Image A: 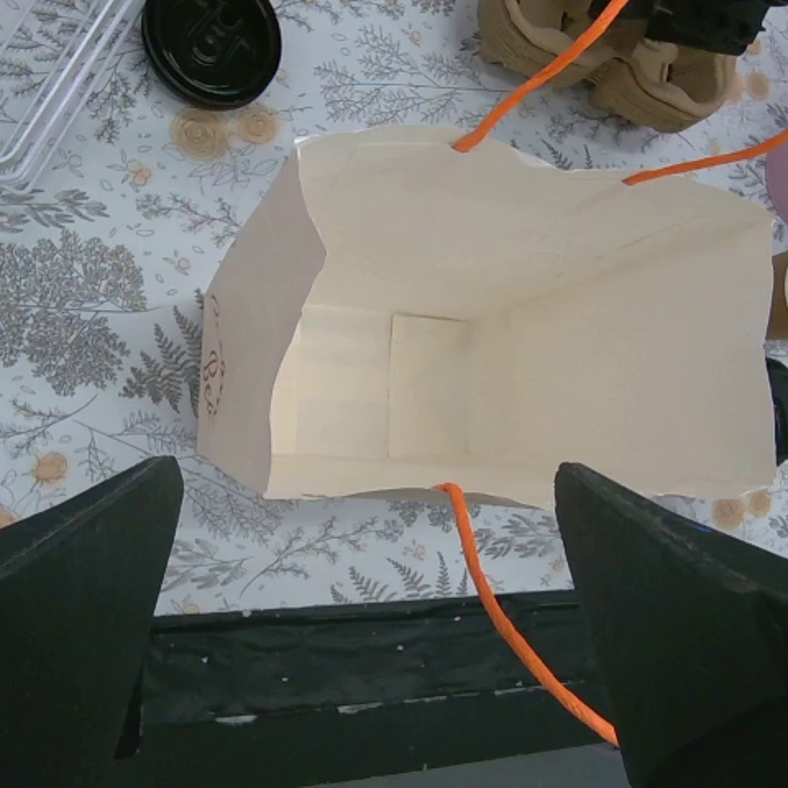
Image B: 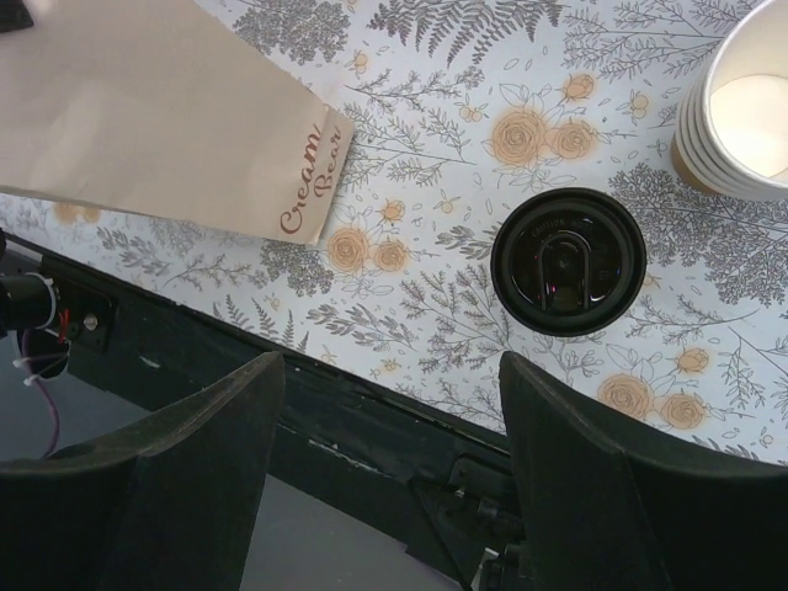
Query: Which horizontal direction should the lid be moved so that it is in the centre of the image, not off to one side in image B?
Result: Left
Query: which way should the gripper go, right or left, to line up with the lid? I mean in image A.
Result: Left
